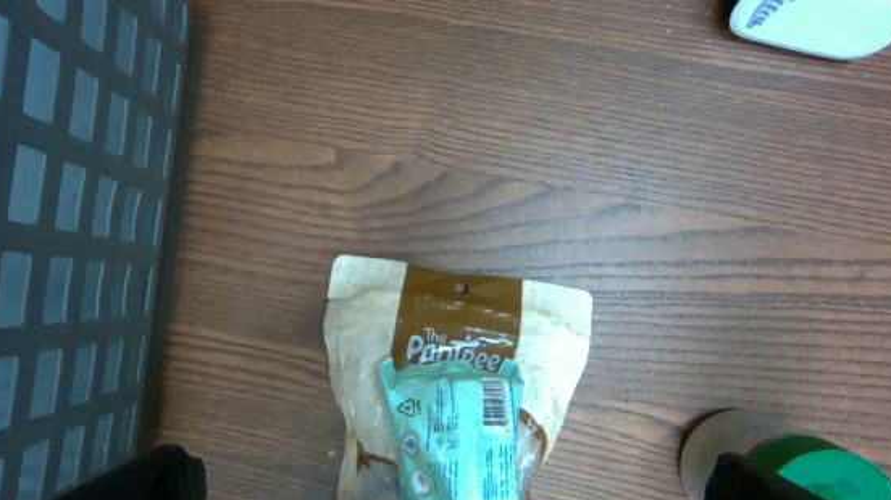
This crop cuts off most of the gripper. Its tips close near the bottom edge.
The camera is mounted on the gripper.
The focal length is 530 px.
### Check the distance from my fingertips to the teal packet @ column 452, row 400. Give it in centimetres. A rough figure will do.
17cm.

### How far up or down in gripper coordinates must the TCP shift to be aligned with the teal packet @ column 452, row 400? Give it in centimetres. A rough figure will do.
Down by 9cm.

